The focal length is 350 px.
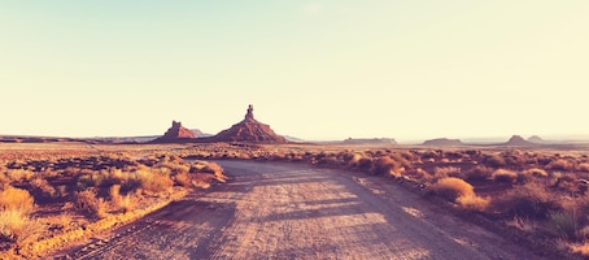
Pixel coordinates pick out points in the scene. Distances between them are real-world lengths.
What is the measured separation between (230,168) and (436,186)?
66.2 ft

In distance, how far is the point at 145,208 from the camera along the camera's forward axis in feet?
40.0

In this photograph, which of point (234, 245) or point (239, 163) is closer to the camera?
point (234, 245)

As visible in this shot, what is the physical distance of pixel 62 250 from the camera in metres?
7.73

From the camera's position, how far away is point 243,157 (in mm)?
50596

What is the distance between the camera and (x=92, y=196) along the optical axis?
1220 cm

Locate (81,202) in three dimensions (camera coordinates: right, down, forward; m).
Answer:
(-7.29, 2.47, 11.82)

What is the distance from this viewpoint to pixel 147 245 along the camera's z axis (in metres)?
8.31

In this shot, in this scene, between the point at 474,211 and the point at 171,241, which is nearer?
the point at 171,241

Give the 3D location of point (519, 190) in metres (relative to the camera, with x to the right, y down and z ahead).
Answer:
(7.50, 2.04, 11.87)

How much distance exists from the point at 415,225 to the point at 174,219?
740 centimetres

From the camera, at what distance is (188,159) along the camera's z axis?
47.0 m

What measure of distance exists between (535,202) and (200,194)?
12.8 metres

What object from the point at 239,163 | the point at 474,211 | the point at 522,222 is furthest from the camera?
the point at 239,163

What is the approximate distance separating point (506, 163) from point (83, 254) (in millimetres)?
30791

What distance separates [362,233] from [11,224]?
8.30 meters

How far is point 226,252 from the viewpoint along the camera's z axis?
302 inches

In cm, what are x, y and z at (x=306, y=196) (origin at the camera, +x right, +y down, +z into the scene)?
(52, 292, 1519)

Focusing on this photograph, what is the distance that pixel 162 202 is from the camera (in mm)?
13624

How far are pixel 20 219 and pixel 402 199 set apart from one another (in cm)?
1279

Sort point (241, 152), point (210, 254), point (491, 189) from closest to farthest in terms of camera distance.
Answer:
1. point (210, 254)
2. point (491, 189)
3. point (241, 152)

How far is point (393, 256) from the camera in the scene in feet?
24.3
